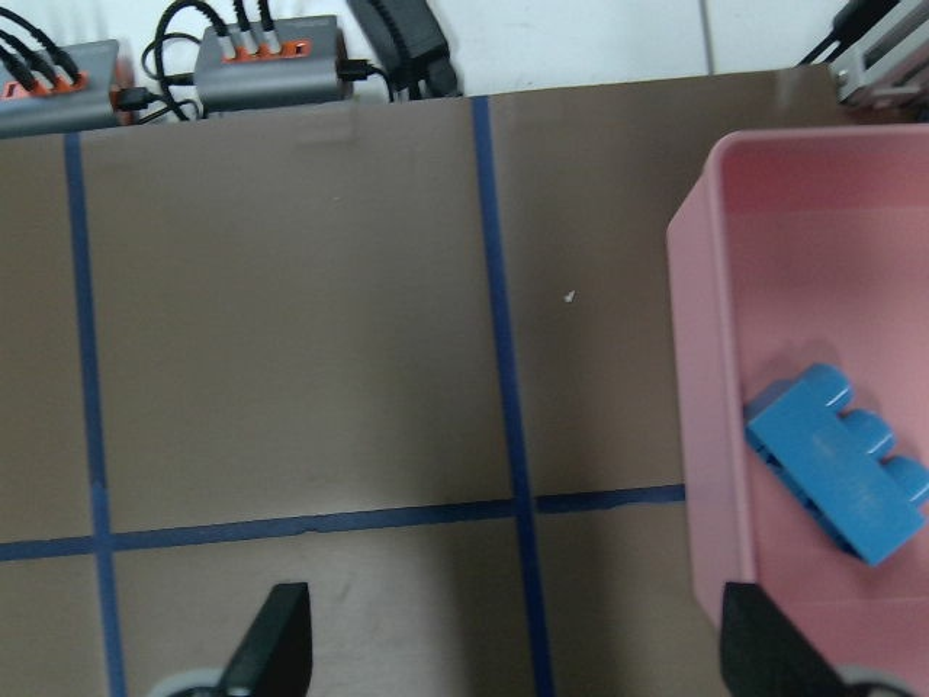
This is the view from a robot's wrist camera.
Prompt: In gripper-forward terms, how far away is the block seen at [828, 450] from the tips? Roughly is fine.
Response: 18 centimetres

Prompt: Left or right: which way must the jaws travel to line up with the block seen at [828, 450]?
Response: Right

